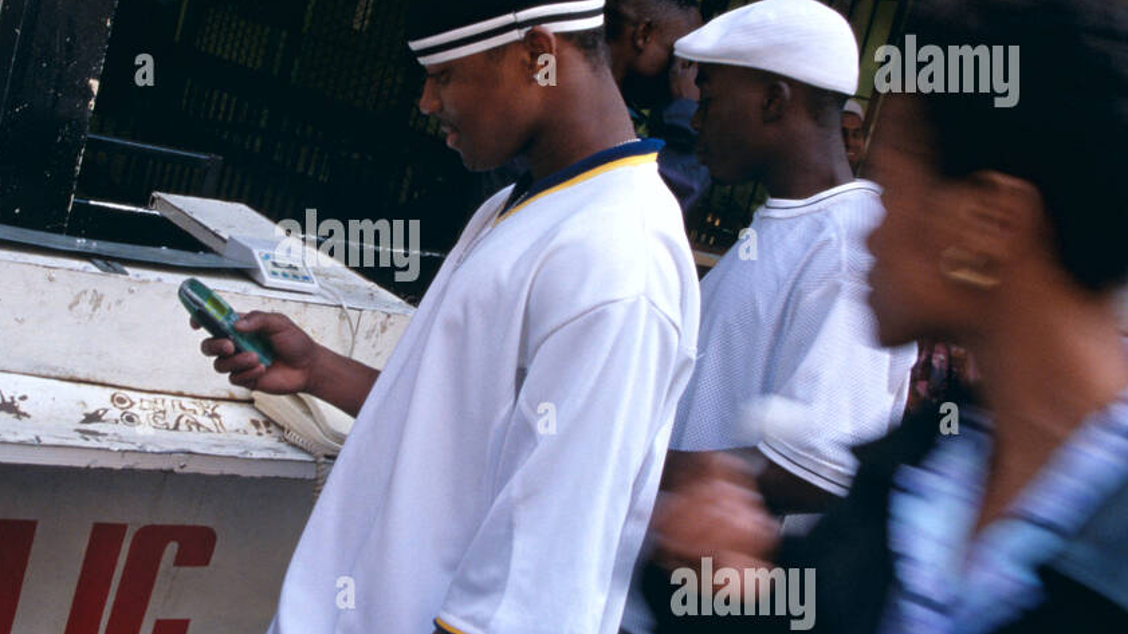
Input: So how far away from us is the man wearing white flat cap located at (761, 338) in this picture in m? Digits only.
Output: 2.09
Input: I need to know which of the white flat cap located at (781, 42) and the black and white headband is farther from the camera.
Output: white flat cap
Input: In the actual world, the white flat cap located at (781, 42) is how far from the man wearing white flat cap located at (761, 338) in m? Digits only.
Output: 0.39
